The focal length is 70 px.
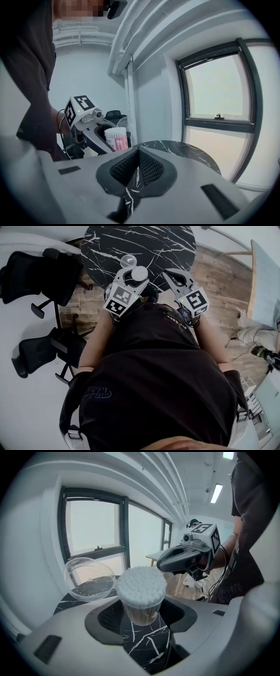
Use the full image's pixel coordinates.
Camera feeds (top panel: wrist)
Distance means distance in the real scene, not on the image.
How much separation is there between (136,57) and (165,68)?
625 millimetres

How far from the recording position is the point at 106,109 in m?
1.31

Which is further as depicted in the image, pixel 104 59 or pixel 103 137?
pixel 104 59

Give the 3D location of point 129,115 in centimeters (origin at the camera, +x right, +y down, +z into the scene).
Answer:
(-18.9, 1.0, 116.6)

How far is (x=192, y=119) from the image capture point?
72.3cm

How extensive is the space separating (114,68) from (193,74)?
157.5 centimetres

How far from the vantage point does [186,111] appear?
0.76m

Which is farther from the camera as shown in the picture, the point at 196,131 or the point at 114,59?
the point at 114,59

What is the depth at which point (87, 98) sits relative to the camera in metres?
0.17

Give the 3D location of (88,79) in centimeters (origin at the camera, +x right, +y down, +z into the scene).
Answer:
(-107.0, -72.3, 107.7)

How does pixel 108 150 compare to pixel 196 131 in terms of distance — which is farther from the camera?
pixel 196 131

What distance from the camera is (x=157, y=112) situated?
858mm

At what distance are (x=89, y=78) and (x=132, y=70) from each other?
92.6 centimetres

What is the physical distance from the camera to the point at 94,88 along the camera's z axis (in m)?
1.16

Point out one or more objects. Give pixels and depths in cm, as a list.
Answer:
- marble table (188,150): 46.9 cm

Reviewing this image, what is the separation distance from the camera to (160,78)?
745 mm

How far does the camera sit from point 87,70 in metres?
1.03

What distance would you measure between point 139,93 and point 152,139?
2.765 ft
